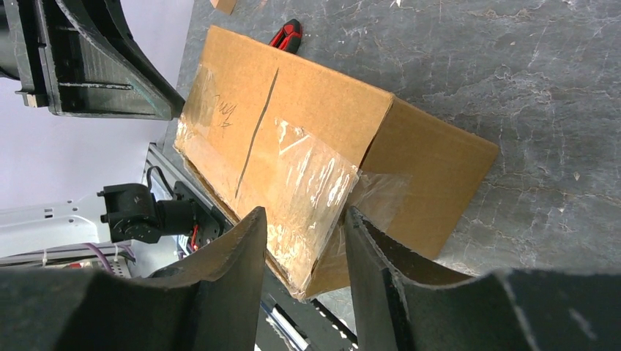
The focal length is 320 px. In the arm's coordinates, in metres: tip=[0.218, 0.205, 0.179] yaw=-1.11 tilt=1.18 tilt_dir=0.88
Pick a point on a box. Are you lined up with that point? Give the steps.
Box: at (305, 144)
Going straight down, the gripper lands at: (318, 212)
Error right in the image ≈ -0.009 m
Error up in the image ≈ 0.034 m
Image right, in the arm's axes = (cos(yaw), sin(yaw)) = (cos(-1.11), sin(-1.11)) = (0.445, -0.896)
Image up, in the arm's axes = (-sin(yaw), cos(yaw)) = (0.896, 0.445)
Move = error right × image right + error up × image up = -0.009 × (0.445, -0.896) + 0.034 × (0.896, 0.445) = (0.026, 0.023) m
New position = tip + move = (0.218, 0.205) + (0.026, 0.023) = (0.244, 0.228) m
Length of the move = √(0.026² + 0.023²) = 0.035 m
Lined up (within 0.02 m)? 0.035 ≥ 0.02, so no
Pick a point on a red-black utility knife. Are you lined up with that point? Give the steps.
Red-black utility knife: at (285, 42)
Going straight down, the gripper lands at: (318, 212)
Error right in the image ≈ -0.185 m
Error up in the image ≈ 0.221 m
Image right, in the arm's axes = (cos(yaw), sin(yaw)) = (cos(-1.11), sin(-1.11)) = (0.445, -0.896)
Image up, in the arm's axes = (-sin(yaw), cos(yaw)) = (0.896, 0.445)
Move = error right × image right + error up × image up = -0.185 × (0.445, -0.896) + 0.221 × (0.896, 0.445) = (0.116, 0.264) m
New position = tip + move = (0.218, 0.205) + (0.116, 0.264) = (0.334, 0.469) m
Length of the move = √(0.116² + 0.264²) = 0.288 m
Lined up (within 0.02 m)? 0.288 ≥ 0.02, so no
